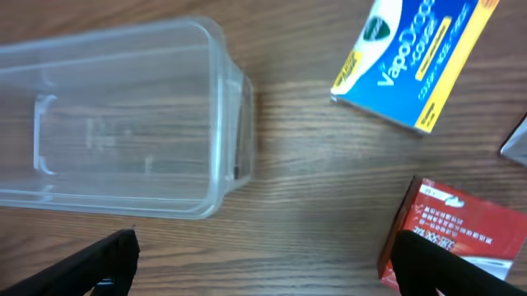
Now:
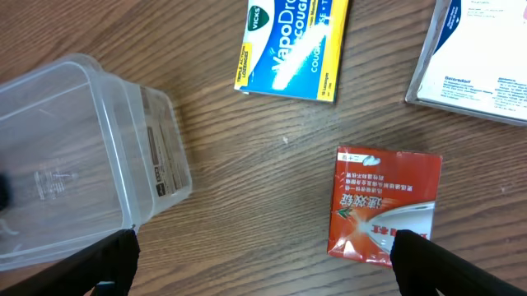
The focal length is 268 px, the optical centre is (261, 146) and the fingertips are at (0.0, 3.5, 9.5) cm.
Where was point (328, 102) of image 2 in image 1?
[420, 132]
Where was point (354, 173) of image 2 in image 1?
[433, 209]
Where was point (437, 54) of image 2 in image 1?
out of view
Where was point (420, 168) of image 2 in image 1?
[506, 223]
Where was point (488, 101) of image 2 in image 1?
out of view
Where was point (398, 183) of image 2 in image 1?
[476, 232]
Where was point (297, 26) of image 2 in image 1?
[417, 49]
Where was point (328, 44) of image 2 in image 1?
[444, 76]
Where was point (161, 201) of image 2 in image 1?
[233, 183]
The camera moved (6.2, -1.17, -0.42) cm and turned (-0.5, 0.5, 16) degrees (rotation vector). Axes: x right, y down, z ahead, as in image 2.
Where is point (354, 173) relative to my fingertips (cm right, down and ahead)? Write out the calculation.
In image 1: (433, 209)
Lens distortion: small
Without the rotation = (433, 209) rotated by (0.5, -0.5, -16) degrees = (440, 157)
Disparity in x = 440 - 354 = 86 px
Pixels from centre = 440 - 261 = 179 px
Depth = (focal length * move right - pixels from centre * move ahead) / disparity = (268 * 6.2 - 179 * (-0.42)) / 86 = (1661.6 - (-75.18)) / 86 = 1736.78 / 86 = 20.2 cm
Right of the camera = (x - centre x) * depth / focal length = (354 - 261) * 20.2 / 268 = 7.0 cm
Down from the camera = (y - centre y) * depth / focal length = (173 - 146) * 20.2 / 268 = 2.0 cm
From the fingertips = (right, down, depth) - fingertips = (7.0, 2.0, 20.2) - (0.0, 3.5, 9.5) = (7.0, -1.5, 10.7) cm
Between the fingers? no
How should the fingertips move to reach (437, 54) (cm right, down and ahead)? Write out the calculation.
In image 1: out of view, so can't triangulate
Estimated depth: about 17.5 cm
Right of the camera: about 11.7 cm
Down from the camera: about -6.1 cm
From the fingertips = (right, down, depth) - fingertips = (11.7, -6.1, 17.5) - (0.0, 3.5, 9.5) = (11.7, -9.6, 8.0) cm
Between the fingers? no
